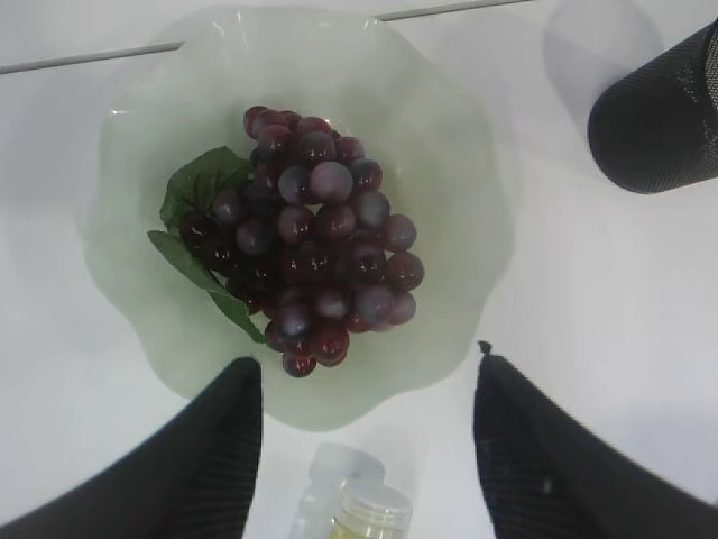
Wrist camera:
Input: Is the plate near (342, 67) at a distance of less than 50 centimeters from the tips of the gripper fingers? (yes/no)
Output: Yes.
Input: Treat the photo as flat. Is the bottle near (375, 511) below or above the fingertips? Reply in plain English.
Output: In the photo, the bottle near (375, 511) is below the fingertips.
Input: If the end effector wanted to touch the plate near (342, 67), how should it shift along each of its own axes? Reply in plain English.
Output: Using the gripper's own axes, the move from the fingertips to the plate near (342, 67) is 1.3 centimeters left, 5.7 centimeters up and 22.6 centimeters forward.
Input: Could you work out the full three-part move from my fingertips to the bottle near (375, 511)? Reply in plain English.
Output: The displacement from the fingertips to the bottle near (375, 511) in the end-effector frame is 0.5 centimeters right, 15.6 centimeters down and 11.9 centimeters forward.
